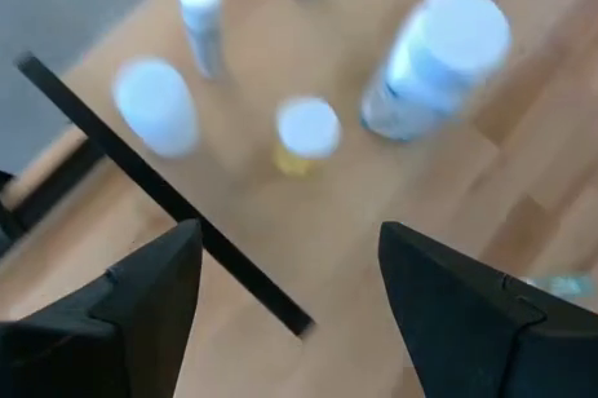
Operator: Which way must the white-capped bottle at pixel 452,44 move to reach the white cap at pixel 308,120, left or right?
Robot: Left
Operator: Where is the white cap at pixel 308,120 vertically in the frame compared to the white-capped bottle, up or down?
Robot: Down
